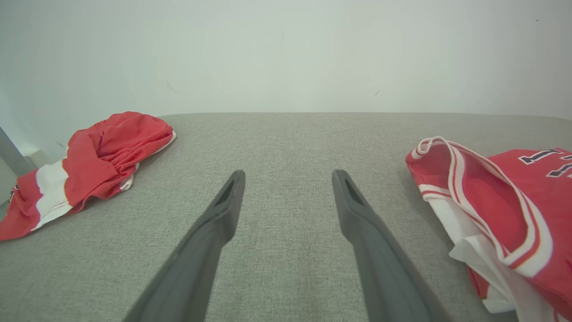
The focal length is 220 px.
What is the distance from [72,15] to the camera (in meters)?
0.516

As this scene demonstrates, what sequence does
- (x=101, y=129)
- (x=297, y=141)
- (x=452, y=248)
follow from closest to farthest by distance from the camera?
(x=452, y=248) → (x=297, y=141) → (x=101, y=129)

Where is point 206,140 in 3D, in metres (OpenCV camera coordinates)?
(-0.128, -0.050, 0.352)

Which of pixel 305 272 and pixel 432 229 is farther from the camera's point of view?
pixel 432 229

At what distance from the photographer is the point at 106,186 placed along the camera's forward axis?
0.240 meters

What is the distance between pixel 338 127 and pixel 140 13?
57.4 cm

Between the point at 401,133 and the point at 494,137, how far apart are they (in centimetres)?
15.7

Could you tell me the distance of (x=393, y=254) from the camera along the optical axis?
0.213ft

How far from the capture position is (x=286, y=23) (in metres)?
0.522

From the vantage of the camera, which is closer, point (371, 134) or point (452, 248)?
point (452, 248)

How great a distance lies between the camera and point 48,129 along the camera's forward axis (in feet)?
2.263

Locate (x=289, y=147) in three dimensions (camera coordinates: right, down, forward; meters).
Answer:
(0.007, -0.034, 0.319)

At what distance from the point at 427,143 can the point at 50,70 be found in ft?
3.135

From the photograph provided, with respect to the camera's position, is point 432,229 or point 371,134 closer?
point 432,229

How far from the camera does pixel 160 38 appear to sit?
0.545 metres

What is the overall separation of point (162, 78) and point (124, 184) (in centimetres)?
46.2

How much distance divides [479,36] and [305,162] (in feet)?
2.034

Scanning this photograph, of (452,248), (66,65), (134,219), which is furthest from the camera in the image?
(66,65)

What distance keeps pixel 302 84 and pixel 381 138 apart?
0.340 meters

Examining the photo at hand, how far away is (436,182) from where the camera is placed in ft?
0.692

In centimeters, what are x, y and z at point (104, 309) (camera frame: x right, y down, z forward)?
(-14.3, 11.1, 16.2)

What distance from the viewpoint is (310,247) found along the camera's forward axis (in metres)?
0.194

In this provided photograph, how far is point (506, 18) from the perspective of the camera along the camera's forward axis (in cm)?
48.9
